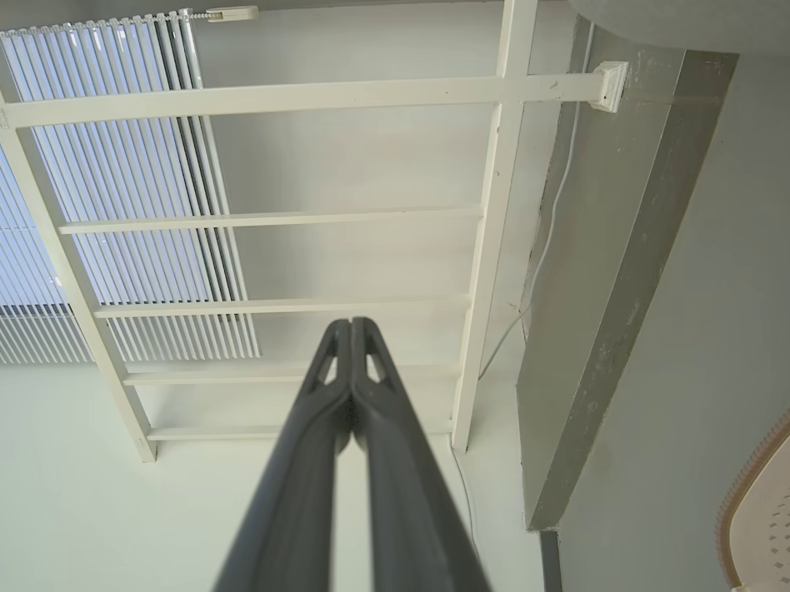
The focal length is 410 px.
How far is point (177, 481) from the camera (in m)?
1.137
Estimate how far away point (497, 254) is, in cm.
77.7
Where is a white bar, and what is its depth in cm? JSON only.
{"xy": [262, 219], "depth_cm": 76.4}
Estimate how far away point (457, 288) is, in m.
1.110
